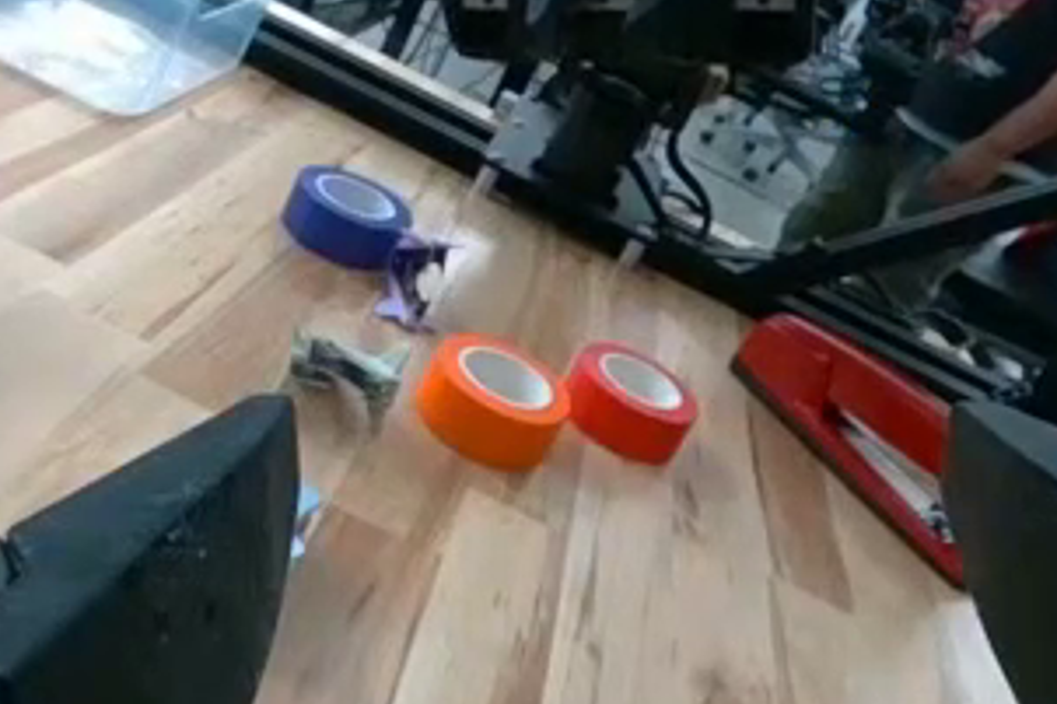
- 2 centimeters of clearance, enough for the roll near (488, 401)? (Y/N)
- N
